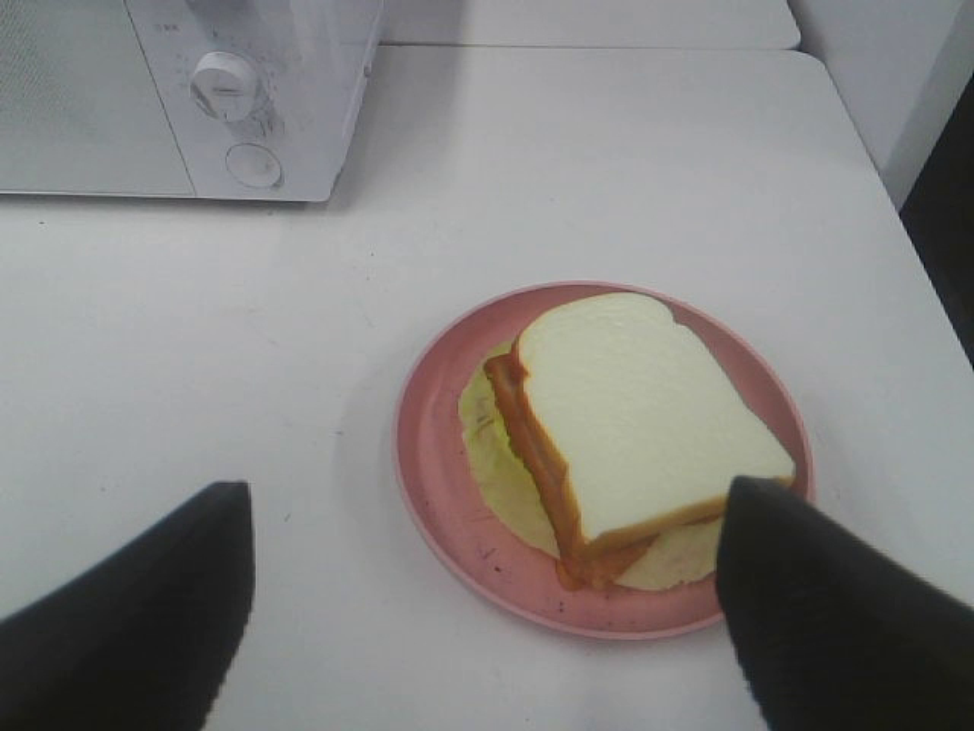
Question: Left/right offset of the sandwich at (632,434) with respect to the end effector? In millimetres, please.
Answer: Right 73 mm

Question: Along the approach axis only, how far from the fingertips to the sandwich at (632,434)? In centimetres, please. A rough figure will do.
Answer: About 22 cm

